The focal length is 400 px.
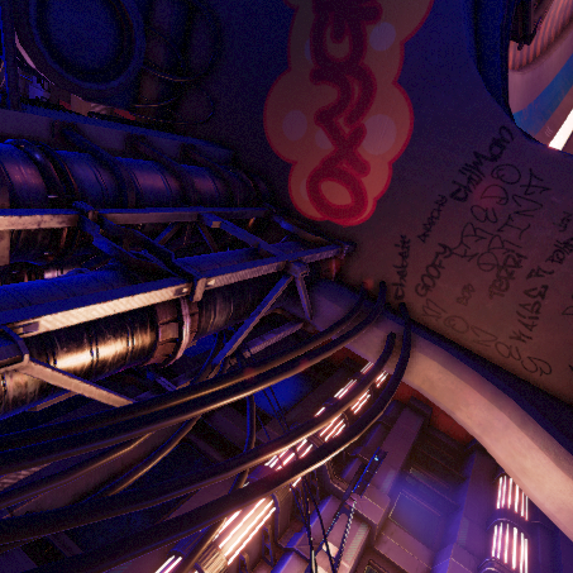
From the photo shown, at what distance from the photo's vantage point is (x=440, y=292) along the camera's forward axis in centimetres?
955

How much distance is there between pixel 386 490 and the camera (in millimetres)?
8679

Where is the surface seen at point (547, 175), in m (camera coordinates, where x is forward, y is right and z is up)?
(8.09, 5.33, 2.24)

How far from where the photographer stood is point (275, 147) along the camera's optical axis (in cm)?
1124

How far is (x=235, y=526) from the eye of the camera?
249 inches

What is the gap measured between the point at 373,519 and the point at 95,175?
8.16 meters

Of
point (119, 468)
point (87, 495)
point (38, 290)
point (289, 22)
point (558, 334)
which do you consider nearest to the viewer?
point (38, 290)

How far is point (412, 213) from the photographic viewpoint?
31.5 ft

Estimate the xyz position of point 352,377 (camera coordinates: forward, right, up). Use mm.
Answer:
(11578, 1963, -2707)

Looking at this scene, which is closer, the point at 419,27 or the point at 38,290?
the point at 38,290

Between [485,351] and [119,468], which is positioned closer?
[119,468]

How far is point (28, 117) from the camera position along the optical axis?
7.33m

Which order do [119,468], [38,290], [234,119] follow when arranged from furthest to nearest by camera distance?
[234,119], [119,468], [38,290]

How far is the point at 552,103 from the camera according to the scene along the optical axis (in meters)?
25.1

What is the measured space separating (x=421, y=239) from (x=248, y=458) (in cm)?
709

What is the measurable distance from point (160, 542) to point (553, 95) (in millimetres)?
32069

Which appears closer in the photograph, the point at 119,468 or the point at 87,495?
the point at 87,495

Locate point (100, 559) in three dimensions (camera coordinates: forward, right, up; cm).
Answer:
(284, -132, -196)

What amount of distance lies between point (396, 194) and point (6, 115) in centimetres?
756

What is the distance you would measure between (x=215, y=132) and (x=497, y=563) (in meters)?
12.5

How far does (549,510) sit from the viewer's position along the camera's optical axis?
240 inches

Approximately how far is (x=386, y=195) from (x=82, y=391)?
310 inches

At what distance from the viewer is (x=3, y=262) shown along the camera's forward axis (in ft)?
19.6
